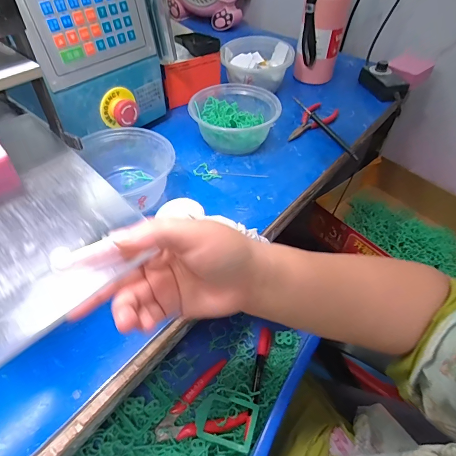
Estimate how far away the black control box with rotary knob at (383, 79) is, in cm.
63.2
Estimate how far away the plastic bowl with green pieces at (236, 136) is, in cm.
51.2
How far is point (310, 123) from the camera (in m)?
0.546
